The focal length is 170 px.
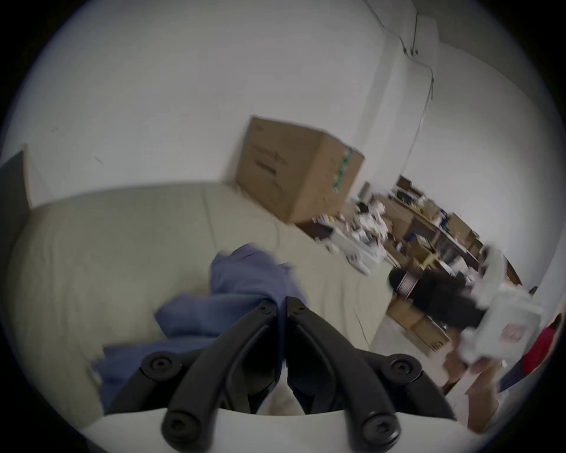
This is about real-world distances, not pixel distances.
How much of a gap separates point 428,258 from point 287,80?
1824 millimetres

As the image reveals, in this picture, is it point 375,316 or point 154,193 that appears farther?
point 154,193

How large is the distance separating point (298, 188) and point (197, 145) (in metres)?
0.655

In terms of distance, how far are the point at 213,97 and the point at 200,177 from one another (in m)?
0.509

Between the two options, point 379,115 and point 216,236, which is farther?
point 379,115

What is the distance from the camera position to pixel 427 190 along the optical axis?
1.993m

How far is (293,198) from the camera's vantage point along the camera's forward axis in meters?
0.786

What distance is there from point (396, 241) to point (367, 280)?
0.743m

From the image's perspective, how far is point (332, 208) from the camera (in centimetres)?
106.1

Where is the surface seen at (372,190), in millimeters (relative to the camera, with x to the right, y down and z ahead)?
(1527, -631, 2558)

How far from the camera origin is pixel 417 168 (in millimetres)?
2045

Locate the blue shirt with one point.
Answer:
(245, 285)

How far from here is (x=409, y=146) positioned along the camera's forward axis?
6.445 feet

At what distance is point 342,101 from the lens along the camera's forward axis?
4.386 ft

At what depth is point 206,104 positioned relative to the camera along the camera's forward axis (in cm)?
71.5

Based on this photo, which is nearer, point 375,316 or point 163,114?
point 375,316

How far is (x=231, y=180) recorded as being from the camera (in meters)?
1.144

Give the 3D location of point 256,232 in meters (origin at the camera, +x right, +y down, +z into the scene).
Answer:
(-0.112, 0.021, 0.701)
